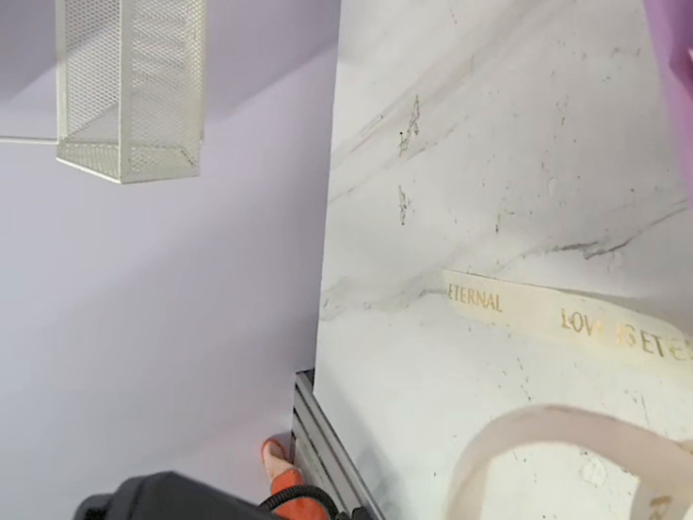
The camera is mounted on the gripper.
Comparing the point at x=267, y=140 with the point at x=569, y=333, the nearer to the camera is the point at x=569, y=333.
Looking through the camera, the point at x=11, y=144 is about 0.585 meters away.
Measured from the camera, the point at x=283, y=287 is 0.714 meters away.
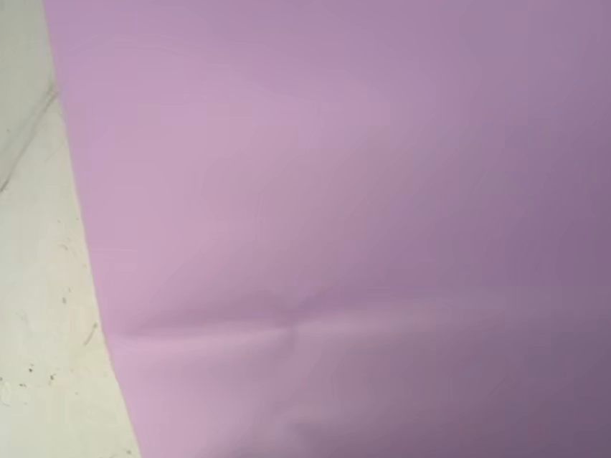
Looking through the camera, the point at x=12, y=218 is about 0.203 meters away.
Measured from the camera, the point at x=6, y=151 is 0.207 meters away.
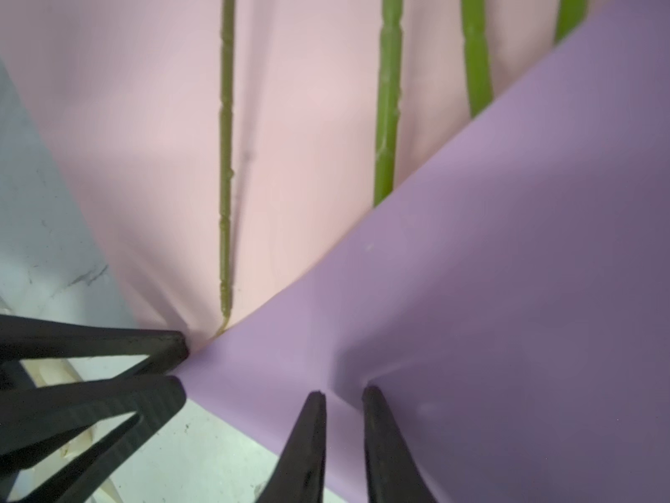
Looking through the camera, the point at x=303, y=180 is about 0.099 meters away.
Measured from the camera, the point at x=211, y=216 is 0.121 meters away.
